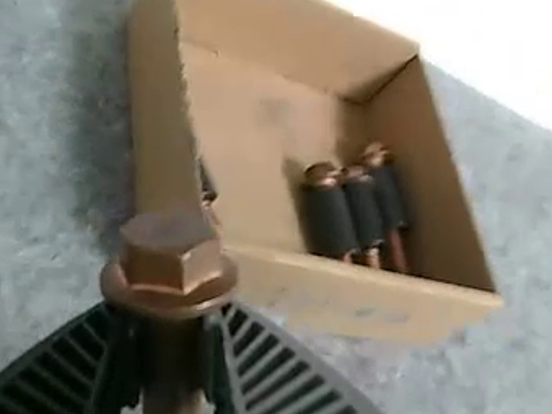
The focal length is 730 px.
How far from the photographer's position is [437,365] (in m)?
0.360

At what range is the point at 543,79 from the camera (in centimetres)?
54.4

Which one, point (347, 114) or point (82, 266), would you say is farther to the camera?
point (347, 114)

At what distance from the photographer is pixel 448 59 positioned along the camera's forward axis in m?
0.522

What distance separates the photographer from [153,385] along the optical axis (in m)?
0.113

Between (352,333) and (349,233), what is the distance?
0.045m

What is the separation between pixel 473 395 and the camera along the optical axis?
36.6 centimetres

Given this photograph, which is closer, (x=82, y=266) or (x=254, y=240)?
(x=82, y=266)

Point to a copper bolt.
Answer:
(170, 269)

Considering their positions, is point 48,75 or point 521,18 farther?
point 521,18

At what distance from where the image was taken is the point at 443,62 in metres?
0.524

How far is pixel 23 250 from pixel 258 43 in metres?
0.175

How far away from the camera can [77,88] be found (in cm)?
30.8

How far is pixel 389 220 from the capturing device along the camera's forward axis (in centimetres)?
36.8

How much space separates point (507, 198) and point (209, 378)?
0.408 meters

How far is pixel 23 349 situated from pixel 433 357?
204 millimetres

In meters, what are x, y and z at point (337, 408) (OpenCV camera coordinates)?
(0.008, 0.025, 0.093)

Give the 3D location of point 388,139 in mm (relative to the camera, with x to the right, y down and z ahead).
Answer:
(60, -37, 405)
